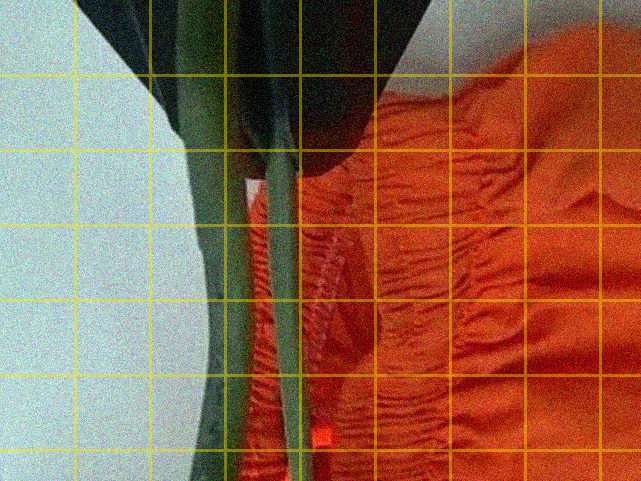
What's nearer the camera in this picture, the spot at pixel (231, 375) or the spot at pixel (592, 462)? The spot at pixel (231, 375)
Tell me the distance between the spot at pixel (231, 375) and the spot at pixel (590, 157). 3.1 in
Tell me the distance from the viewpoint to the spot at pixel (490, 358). 5.2 in
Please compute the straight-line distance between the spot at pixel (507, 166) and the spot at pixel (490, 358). 1.4 in
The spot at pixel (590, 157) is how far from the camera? 4.7 in
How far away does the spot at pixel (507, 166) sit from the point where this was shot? 4.7 in
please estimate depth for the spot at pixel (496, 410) 5.3 in
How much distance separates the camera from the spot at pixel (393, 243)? 4.9 in
